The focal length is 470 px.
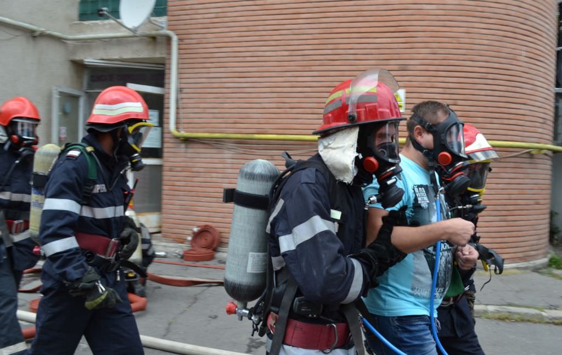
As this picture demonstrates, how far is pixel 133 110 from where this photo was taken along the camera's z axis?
2910 mm

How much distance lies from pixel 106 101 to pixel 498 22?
5668mm

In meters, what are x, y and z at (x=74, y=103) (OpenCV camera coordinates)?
(-3.85, -1.37, 8.82)

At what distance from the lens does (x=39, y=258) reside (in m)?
3.68

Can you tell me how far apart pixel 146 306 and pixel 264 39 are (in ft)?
13.4

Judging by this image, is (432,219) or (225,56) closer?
(432,219)

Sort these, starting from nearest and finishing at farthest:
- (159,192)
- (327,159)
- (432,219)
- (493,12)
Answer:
(327,159), (432,219), (493,12), (159,192)

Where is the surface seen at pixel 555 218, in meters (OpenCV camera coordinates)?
(5.10, 0.75, 8.77)

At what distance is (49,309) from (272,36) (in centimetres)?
522

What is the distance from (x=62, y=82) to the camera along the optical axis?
27.8 ft

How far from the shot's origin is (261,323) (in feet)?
7.61

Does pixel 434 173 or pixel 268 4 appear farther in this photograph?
pixel 268 4

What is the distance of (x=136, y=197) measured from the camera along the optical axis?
322 inches

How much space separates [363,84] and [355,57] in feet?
15.4

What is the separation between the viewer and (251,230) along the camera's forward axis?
2.21 meters

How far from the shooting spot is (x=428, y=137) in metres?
2.65

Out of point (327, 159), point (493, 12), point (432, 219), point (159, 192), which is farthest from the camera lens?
point (159, 192)

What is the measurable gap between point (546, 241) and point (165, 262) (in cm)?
577

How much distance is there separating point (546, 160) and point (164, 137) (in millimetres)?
5918

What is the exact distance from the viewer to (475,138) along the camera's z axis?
10.6 ft

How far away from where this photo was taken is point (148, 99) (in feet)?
26.6

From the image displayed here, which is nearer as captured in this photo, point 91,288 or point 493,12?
point 91,288

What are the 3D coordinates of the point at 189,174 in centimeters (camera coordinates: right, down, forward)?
(-143, -4, 735)
